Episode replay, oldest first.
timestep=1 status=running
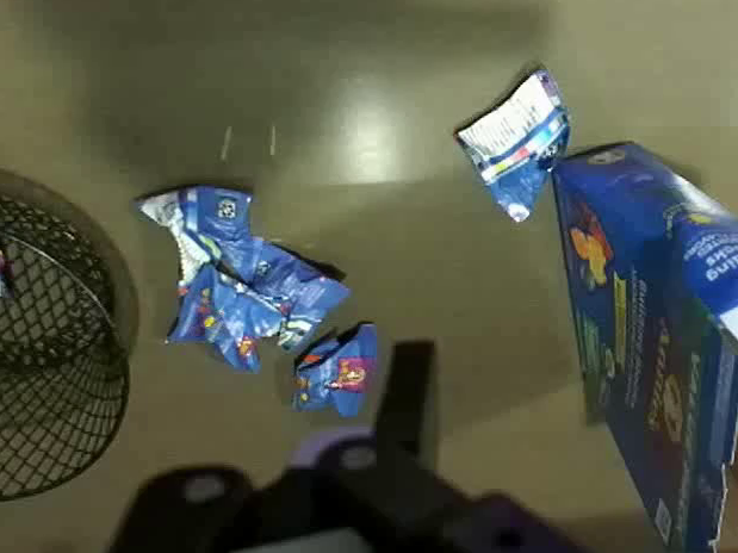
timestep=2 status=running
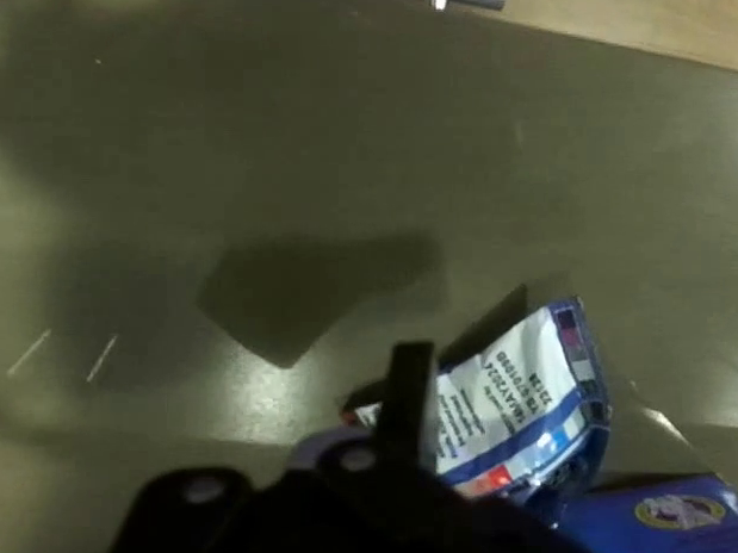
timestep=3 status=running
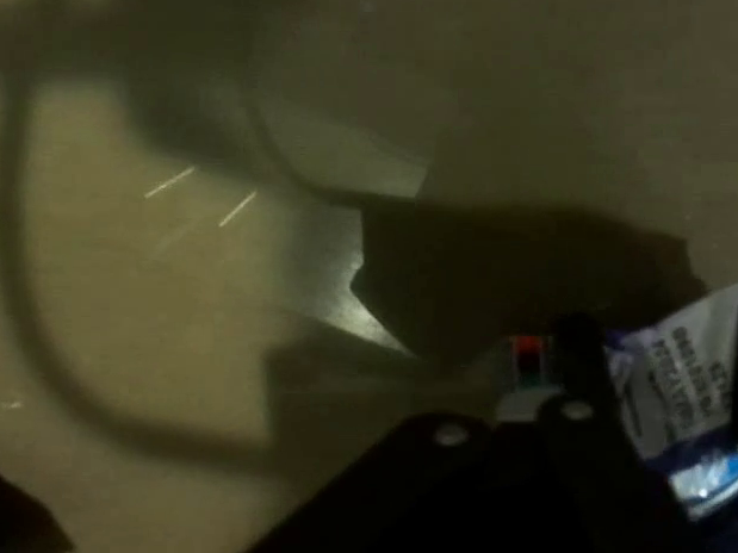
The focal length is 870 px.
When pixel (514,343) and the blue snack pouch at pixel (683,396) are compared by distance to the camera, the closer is the blue snack pouch at pixel (683,396).
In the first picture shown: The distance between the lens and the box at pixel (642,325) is 48.6 cm.
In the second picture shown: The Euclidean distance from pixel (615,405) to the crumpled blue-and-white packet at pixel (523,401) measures 3.3 cm.
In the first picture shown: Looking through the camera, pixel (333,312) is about 59.9 cm away.
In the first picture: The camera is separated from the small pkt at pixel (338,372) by 58.7 cm.
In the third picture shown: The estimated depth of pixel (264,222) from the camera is 17.6 cm.
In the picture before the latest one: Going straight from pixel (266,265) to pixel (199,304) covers 2.0 cm.
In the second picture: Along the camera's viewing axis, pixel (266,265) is 23.7 cm out.
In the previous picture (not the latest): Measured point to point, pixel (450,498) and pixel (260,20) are 15.3 cm apart.
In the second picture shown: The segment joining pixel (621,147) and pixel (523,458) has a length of 9.1 cm.
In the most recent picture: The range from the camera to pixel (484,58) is 16.3 cm.
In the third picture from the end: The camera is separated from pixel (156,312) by 59.2 cm.
